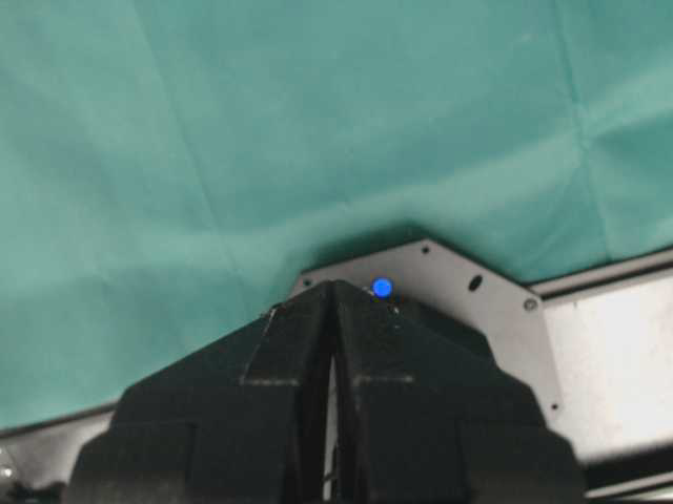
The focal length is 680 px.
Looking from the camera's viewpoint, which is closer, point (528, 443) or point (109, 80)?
point (528, 443)

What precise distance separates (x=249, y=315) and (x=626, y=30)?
0.299m

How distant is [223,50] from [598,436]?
0.374m

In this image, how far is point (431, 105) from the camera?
42.2 centimetres

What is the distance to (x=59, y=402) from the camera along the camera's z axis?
0.504 metres

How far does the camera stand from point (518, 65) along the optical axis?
41.3 centimetres

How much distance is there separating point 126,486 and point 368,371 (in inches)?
1.39

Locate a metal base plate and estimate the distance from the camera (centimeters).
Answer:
(495, 305), 38.4 centimeters

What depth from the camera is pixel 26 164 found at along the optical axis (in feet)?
1.446

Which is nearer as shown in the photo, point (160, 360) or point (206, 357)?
point (206, 357)

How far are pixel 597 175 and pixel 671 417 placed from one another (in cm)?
19.2

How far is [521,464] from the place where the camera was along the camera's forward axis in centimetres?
7.8

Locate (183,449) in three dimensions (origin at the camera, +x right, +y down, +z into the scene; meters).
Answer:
(-0.017, 0.022, 0.079)

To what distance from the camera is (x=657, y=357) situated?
47.3cm

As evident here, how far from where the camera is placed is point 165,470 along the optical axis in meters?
0.078

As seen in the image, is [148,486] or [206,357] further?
[206,357]

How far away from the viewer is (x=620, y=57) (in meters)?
0.409

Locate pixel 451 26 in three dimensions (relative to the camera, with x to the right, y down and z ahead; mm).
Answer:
(71, -140, 405)
